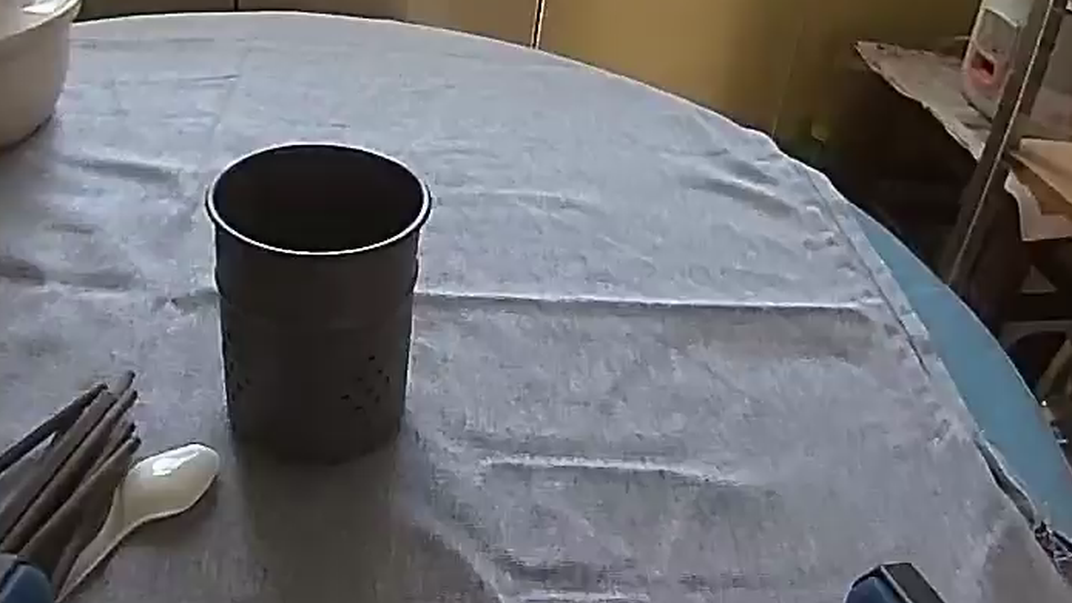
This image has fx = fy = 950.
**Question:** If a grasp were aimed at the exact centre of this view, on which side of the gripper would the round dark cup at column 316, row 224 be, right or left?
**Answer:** Left

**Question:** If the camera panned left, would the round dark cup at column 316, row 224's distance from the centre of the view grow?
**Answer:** No

